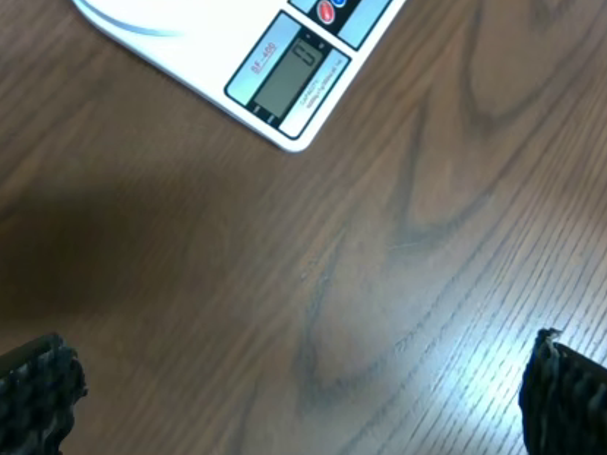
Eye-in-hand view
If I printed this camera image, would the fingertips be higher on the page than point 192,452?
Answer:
yes
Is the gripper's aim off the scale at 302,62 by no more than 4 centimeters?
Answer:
yes
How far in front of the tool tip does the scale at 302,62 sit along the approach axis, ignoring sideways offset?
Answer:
23.9 centimeters
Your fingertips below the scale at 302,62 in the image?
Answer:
yes
